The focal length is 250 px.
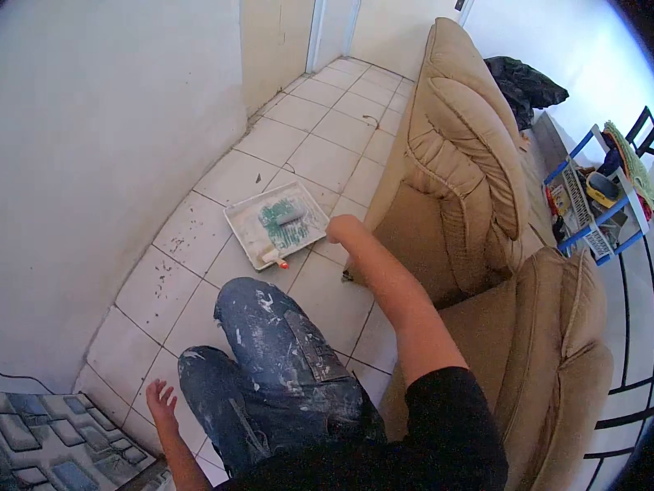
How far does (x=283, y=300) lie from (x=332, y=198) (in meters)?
0.662

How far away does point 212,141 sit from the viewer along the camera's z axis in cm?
95.4

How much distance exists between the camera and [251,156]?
1129 millimetres

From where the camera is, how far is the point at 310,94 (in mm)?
1466

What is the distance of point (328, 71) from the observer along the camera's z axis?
167.5 centimetres

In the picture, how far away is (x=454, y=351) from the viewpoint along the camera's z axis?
0.906 ft

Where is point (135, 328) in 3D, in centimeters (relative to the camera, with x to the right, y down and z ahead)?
(-69.8, 31.1, 68.7)

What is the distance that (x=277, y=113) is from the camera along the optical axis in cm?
131.6

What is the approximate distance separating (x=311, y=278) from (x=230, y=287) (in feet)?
1.482

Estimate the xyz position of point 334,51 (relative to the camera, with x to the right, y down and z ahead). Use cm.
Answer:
(10.6, -166.9, 169.7)

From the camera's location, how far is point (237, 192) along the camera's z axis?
1.019 meters

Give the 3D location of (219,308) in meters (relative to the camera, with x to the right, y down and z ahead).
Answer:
(-0.222, 0.133, 0.480)

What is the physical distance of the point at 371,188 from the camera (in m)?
1.168

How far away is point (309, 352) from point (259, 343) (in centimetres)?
9.6

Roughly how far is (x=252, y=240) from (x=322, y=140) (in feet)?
2.238

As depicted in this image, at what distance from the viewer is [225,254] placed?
89.5cm

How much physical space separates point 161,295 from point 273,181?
26.77 inches
